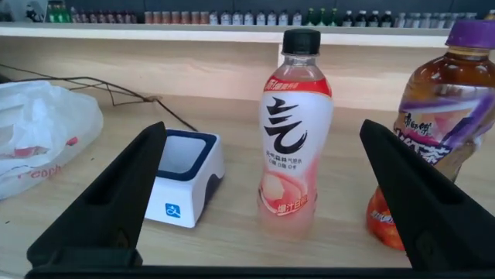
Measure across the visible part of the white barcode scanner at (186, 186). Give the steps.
Physical size: about 12.3 cm
Endpoints: (177, 225), (200, 133)
Apparent size = sqrt((200 - 177)^2 + (225 - 133)^2) = 95 px
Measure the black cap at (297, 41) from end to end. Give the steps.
Physical size: about 2.8 cm
Endpoints: (283, 41), (319, 41)
Apparent size = 319 - 283 = 36 px
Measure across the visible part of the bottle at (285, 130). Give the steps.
Physical size: about 5.7 cm
Endpoints: (260, 126), (324, 138)
Apparent size = sqrt((324 - 260)^2 + (138 - 126)^2) = 65 px
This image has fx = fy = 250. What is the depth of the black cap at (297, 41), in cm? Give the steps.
Depth = focal length * physical size / apparent size = 250 * 2.8 / 36 = 19.4 cm
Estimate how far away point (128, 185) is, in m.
0.084
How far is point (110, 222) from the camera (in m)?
0.071
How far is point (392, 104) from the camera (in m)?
0.567
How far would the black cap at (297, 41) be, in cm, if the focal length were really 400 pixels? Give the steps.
Depth = focal length * physical size / apparent size = 400 * 2.8 / 36 = 31.1 cm
